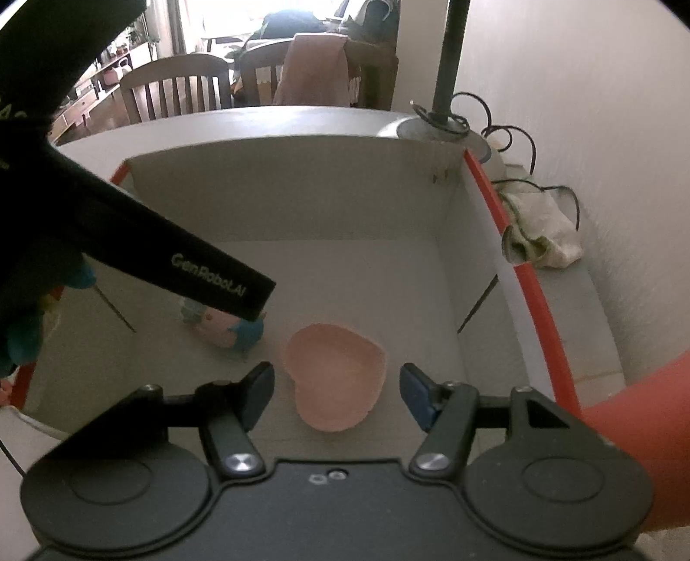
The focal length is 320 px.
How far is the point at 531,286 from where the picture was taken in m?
0.15

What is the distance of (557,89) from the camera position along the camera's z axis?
1.200 ft

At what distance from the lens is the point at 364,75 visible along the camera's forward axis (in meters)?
0.79

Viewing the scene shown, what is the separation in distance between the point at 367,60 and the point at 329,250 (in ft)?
2.42

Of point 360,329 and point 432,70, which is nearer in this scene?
point 360,329

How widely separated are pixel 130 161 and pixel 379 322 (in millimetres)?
236

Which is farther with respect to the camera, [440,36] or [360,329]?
[440,36]

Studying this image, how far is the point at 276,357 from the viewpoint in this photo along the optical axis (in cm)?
22.3

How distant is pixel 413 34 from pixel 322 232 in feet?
5.89

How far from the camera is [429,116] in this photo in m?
0.39

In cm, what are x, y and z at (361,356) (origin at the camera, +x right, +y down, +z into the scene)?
(1.1, 4.9, 20.7)

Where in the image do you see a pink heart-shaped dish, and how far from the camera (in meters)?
[337, 380], 0.199 meters

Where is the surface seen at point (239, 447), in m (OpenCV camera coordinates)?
(-0.022, 0.035, 0.059)

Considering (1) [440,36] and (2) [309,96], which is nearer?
(2) [309,96]

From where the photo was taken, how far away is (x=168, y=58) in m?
0.70

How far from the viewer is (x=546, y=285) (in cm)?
28.3

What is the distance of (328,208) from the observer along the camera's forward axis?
26.6 centimetres

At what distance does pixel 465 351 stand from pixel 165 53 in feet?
16.28

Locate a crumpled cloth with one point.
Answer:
(541, 237)
